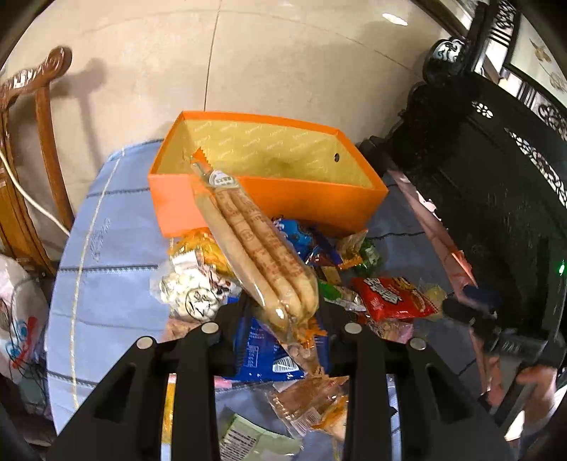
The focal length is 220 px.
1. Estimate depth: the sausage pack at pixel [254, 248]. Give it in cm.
11.7
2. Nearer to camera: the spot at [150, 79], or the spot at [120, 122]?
spot at [150, 79]
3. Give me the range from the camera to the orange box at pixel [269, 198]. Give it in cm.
28.0
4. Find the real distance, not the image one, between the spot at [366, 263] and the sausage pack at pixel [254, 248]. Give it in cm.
25.8
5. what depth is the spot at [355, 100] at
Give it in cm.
42.6
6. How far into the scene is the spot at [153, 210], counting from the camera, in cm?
31.4
